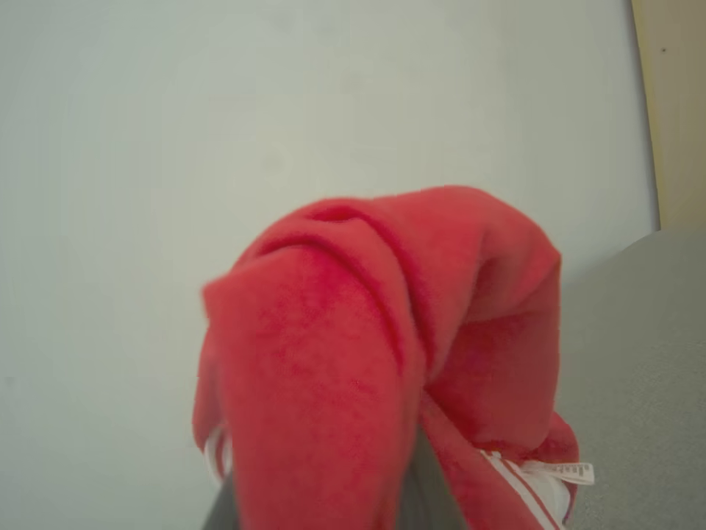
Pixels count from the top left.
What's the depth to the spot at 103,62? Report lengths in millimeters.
Approx. 384 mm
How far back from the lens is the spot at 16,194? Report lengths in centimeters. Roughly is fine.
Approx. 37 cm
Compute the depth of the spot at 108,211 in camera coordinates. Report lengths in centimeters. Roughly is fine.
Approx. 40 cm
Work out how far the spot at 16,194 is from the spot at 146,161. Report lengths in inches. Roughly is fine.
Approx. 5 in
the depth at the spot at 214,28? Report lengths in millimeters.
Approx. 427 mm
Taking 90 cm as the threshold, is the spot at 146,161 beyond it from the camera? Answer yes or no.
No
